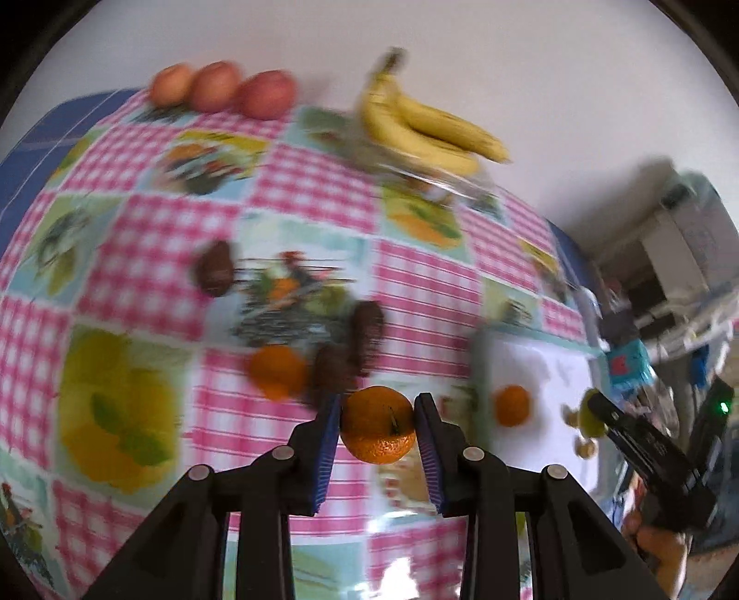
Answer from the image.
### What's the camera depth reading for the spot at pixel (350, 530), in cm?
about 15.4 cm

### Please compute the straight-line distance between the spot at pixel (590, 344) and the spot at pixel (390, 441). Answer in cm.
about 44.5 cm

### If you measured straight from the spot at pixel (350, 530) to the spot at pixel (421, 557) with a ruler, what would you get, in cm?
about 6.6 cm

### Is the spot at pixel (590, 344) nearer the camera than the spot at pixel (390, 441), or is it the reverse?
the spot at pixel (390, 441)

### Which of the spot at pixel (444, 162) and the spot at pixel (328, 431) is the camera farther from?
the spot at pixel (444, 162)

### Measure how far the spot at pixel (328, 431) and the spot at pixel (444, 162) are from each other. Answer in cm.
about 29.1 cm

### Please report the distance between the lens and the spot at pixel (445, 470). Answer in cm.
about 7.0 cm

